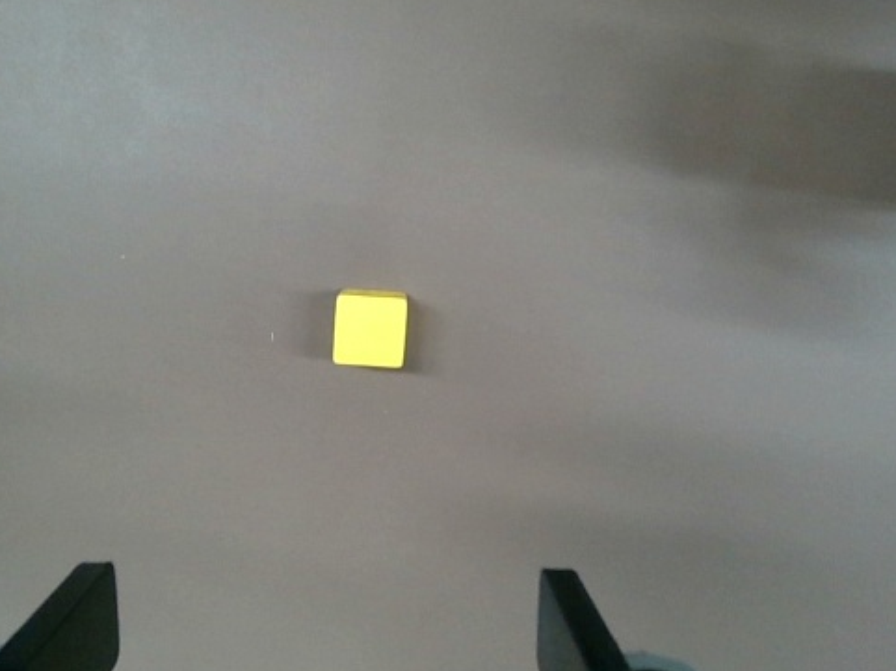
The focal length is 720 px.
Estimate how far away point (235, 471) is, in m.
0.574
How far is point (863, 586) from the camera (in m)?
0.563
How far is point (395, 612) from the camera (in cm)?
58.3
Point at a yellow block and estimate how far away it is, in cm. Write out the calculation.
Position in the image: (370, 316)
Edges: (368, 365), (373, 290)
Size in the image = √((373 - 368)² + (365 - 290)²) = 75 px
Actual size ≈ 5.2 cm
Distance = focal length × actual size / size in the image = 720 × 5.2 / 75 = 49.9 cm
